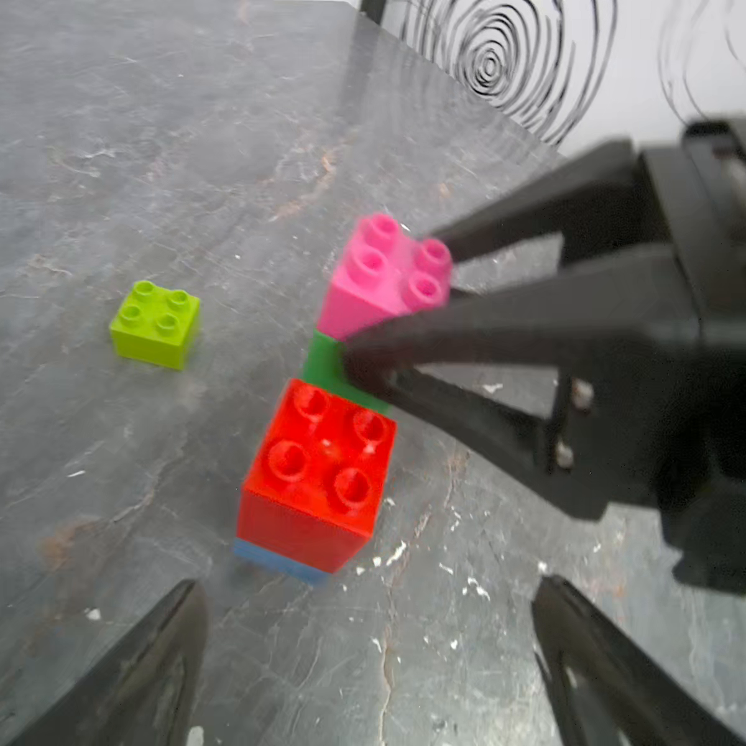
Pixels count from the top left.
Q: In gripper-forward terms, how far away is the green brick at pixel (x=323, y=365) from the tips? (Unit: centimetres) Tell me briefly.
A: Close to 5.4 cm.
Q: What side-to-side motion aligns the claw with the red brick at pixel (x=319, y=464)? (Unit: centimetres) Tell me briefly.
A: Something like 1.2 cm left.
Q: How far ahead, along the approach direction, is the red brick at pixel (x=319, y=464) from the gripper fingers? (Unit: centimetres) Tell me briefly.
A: The red brick at pixel (x=319, y=464) is 1.9 cm ahead.
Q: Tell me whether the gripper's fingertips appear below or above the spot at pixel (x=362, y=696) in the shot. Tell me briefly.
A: In the shot, the gripper's fingertips are above the spot at pixel (x=362, y=696).
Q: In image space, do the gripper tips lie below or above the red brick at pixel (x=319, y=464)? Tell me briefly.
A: In the picture, the gripper tips are below the red brick at pixel (x=319, y=464).
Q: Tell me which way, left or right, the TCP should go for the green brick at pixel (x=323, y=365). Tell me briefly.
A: Left, as far as I can tell.
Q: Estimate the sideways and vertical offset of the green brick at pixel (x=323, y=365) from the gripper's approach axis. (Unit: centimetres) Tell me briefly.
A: Move the gripper 1.4 cm left and 3.2 cm up.
